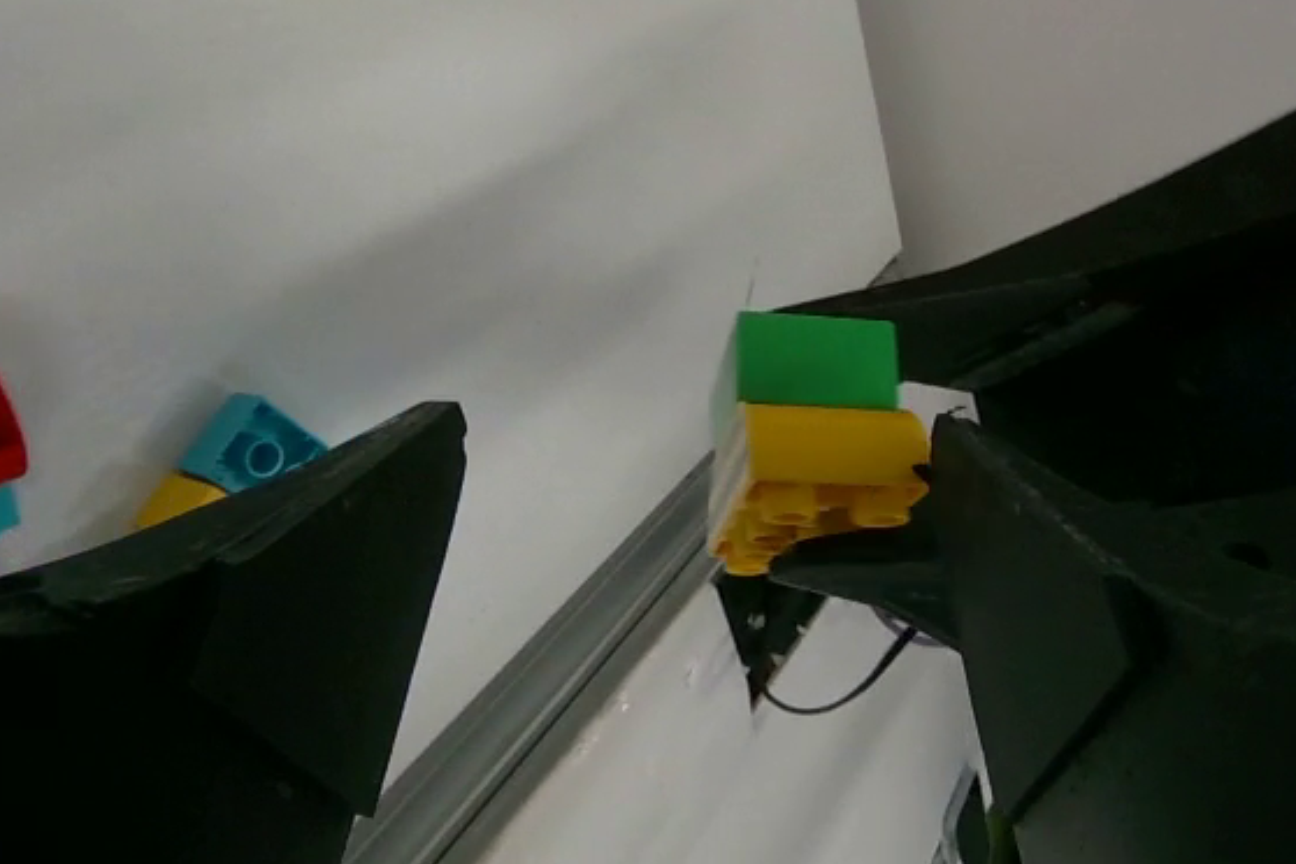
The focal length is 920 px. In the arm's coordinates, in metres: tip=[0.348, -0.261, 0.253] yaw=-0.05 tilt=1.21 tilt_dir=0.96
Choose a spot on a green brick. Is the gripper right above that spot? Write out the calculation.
Green brick: pixel (786, 356)
Spot straight below the gripper: (97, 389)
Error right in the picture ≈ 0.031 m
Error up in the picture ≈ 0.013 m
Picture right, in the arm's axes = (cos(yaw), sin(yaw)) = (cos(-0.05), sin(-0.05)) = (0.999, -0.050)
Picture up, in the arm's axes = (-sin(yaw), cos(yaw)) = (0.050, 0.999)
Move = error right × picture right + error up × picture up = 0.031 × (0.999, -0.050) + 0.013 × (0.050, 0.999) = (0.032, 0.011) m
Goal = tip + move = (0.348, -0.261) + (0.032, 0.011) = (0.380, -0.250) m
Length of the move = √(0.032² + 0.011²) = 0.034 m
Lined up (within 0.02 m)? 0.034 ≥ 0.02, so no
